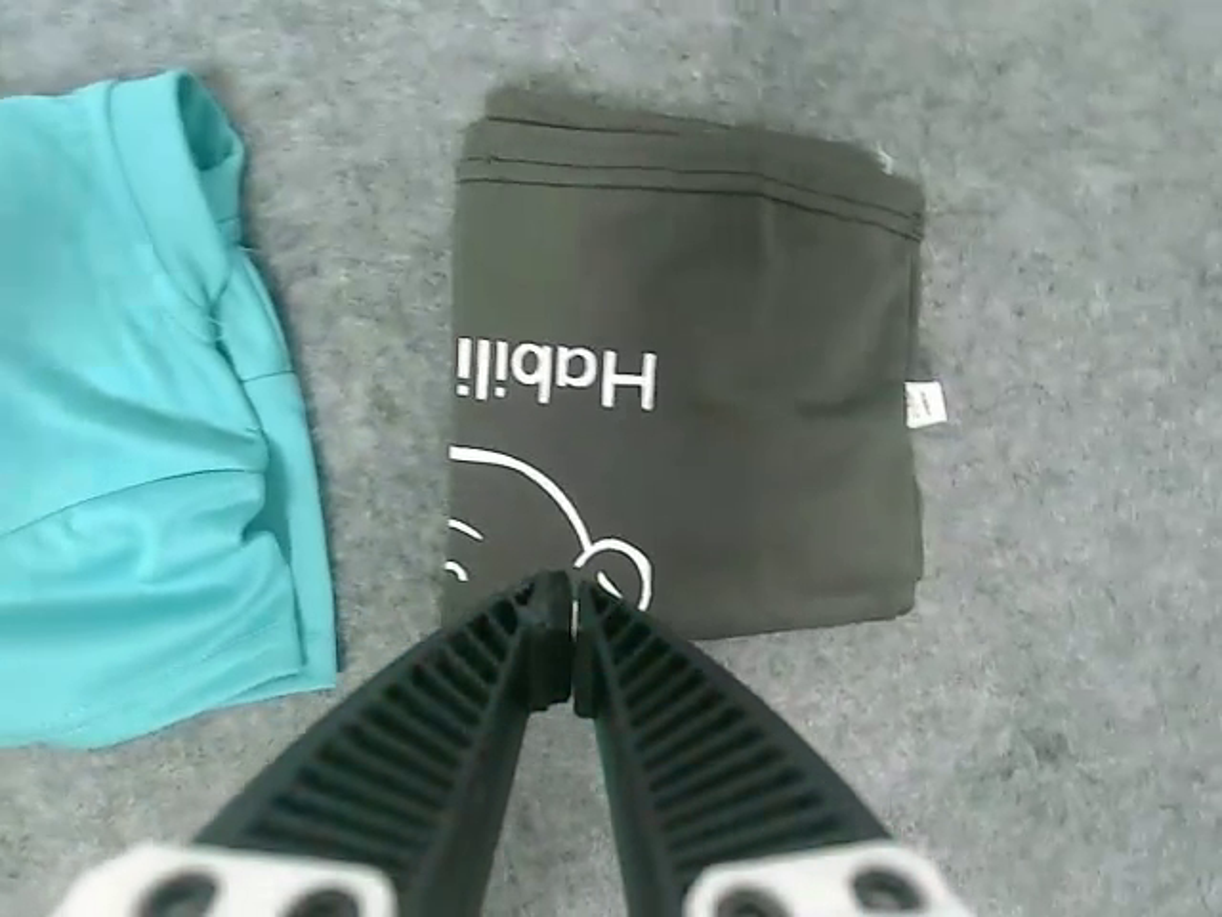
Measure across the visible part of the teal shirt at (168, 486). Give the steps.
Actual size ≈ 20.0 cm
Edge pixels: (168, 73), (168, 723)
Size in the image = 723 - 73 = 650 px
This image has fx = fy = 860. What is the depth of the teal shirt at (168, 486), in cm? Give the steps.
Distance from the camera = focal length * actual size / size in the image = 860 * 20.0 / 650 = 26.5 cm
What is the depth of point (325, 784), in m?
0.09
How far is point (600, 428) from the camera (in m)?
0.29
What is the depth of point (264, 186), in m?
0.29
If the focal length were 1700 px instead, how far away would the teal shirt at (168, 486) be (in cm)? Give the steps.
Distance from the camera = focal length * actual size / size in the image = 1700 * 20.0 / 650 = 52.3 cm
